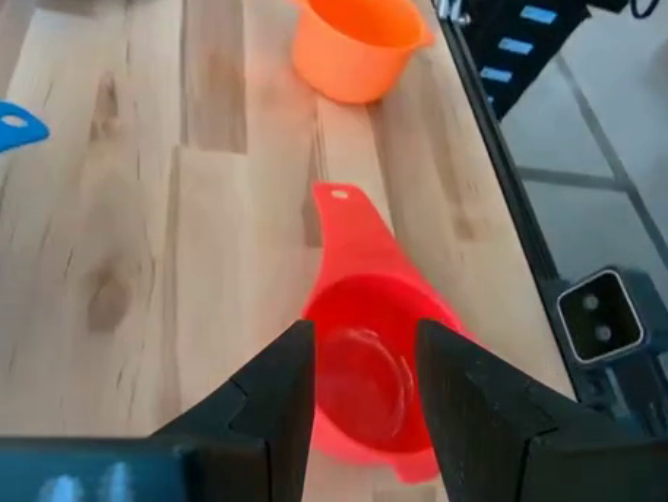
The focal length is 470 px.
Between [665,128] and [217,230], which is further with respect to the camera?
[665,128]

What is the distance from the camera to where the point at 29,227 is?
223mm

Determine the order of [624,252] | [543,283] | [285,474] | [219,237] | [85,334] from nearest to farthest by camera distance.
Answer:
1. [285,474]
2. [85,334]
3. [219,237]
4. [543,283]
5. [624,252]

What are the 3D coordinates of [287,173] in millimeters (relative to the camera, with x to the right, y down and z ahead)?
(-29, -48, 292)

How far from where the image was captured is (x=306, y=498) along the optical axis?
199mm

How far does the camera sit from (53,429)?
0.183 meters

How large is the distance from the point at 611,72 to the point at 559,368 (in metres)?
2.758

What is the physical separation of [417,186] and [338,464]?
0.610ft

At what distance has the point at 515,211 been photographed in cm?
33.9

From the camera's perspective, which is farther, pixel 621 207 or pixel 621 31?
pixel 621 31

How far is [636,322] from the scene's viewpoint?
24.2 centimetres

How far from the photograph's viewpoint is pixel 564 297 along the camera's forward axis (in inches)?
11.10

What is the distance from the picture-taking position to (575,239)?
1670 millimetres

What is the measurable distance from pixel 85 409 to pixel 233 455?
18.0 centimetres

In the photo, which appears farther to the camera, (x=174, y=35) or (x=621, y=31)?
(x=621, y=31)

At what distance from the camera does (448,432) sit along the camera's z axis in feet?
0.278

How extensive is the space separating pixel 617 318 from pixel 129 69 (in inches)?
12.61

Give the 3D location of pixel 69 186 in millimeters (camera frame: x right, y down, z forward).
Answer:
(-136, -33, 241)

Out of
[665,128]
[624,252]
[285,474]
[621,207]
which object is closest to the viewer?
[285,474]

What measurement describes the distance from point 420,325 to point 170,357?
14.6cm

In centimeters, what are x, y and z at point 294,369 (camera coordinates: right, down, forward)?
(-0.7, 2.0, 7.8)

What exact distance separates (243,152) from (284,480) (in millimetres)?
245

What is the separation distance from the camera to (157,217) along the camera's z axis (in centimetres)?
24.8
